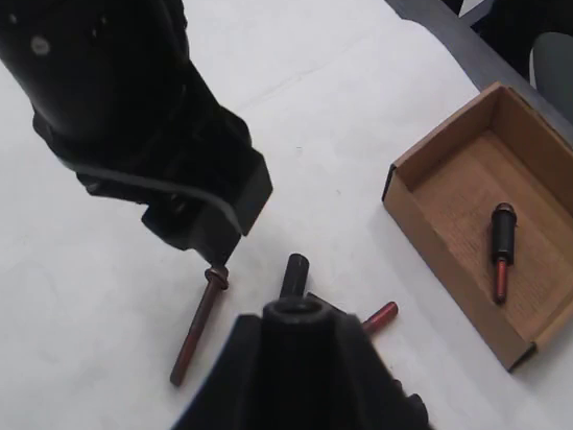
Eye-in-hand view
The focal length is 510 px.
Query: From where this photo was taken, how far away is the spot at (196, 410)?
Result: The spot at (196, 410) sits about 3.4 inches away.
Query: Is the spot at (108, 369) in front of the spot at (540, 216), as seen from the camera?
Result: yes
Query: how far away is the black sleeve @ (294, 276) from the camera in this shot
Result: That's 13.9 inches.
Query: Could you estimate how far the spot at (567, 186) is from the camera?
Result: I'd estimate 15.8 inches.
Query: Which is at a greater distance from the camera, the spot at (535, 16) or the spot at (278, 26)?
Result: The spot at (535, 16) is the farther one.
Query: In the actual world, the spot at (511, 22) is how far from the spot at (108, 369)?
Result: The distance is about 45.6 inches.
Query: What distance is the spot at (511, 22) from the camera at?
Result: Roughly 45.1 inches.
